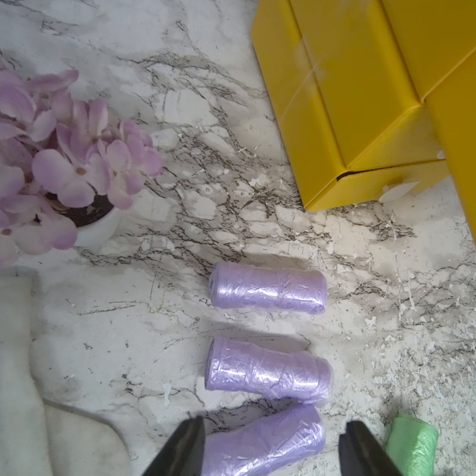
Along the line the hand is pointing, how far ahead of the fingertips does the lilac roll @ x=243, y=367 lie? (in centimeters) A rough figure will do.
I'd say 10 cm.
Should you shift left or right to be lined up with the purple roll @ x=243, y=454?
Left.
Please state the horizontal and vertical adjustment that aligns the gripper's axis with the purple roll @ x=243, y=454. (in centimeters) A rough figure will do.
Go 2 cm to the left and 12 cm down.
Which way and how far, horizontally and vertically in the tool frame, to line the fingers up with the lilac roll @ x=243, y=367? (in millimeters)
Aligning the claw with the lilac roll @ x=243, y=367 in the gripper's frame takes 20 mm to the left and 78 mm down.
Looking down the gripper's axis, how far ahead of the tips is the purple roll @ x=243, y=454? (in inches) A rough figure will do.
Looks like 3 in.
